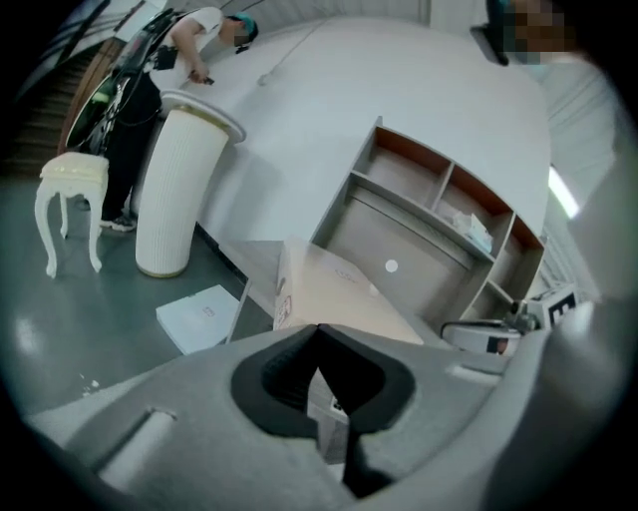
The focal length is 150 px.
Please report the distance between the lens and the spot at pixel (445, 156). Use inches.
I'd say 14.8 inches.
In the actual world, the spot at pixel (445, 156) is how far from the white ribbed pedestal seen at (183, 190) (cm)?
approx 102.0 centimeters
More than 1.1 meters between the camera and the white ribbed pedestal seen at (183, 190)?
Nope.
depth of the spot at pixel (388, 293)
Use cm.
I'd estimate 59.1 centimeters.
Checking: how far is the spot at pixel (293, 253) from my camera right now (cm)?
Roughly 26.8 centimeters from the viewpoint.
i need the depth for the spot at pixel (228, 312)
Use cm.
Roughly 55.2 centimeters from the viewpoint.
